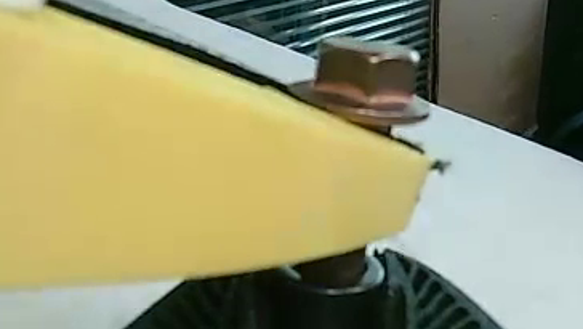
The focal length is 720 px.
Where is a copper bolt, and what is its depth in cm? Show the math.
Location: (364, 82)
Opposite edges: (357, 122), (367, 42)
Apparent size = √((367 − 357)² + (122 − 42)²) = 81 px
Actual size ≈ 1.2 cm
Distance = focal length × actual size / apparent size = 720 × 1.2 / 81 = 10.7 cm
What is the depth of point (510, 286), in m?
0.357
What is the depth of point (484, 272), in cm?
36.4
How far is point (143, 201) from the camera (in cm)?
7.2
